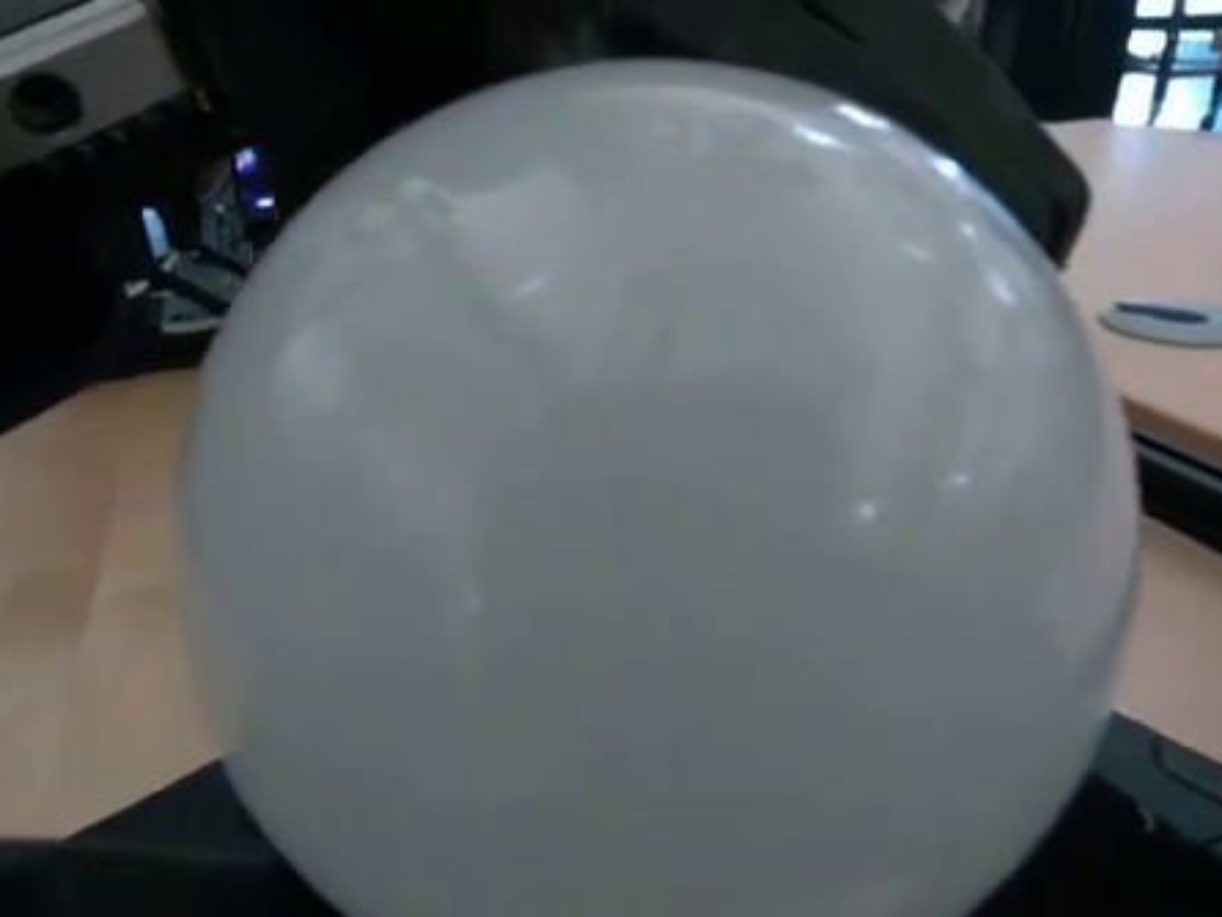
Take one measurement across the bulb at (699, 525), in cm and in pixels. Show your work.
Physical size ≈ 6.8 cm
Opposite edges: (185, 525), (1135, 525)
Size in pixels = 1135 - 185 = 950 px
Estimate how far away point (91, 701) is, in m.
0.255
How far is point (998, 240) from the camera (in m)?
0.063
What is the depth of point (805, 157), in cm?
6.0
